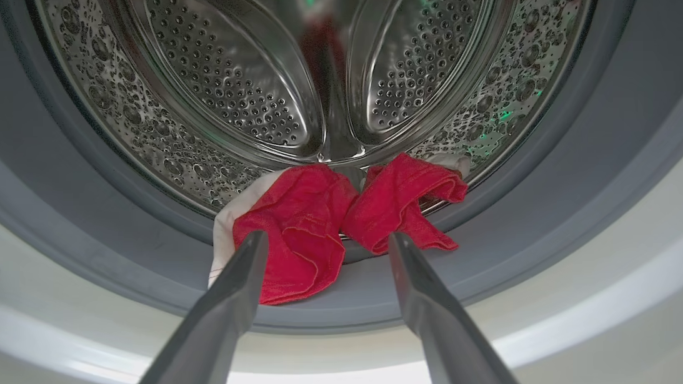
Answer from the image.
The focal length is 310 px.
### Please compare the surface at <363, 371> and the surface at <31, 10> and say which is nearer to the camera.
It's the surface at <31, 10>.

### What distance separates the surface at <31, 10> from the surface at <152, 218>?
12.3 cm

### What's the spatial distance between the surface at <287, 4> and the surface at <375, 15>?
About 11.5 cm apart.

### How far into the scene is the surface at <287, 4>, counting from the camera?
It's 39.2 cm away.

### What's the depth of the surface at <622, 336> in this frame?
I'd estimate 18.6 cm.

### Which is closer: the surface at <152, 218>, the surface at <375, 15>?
The nearer one is the surface at <152, 218>.

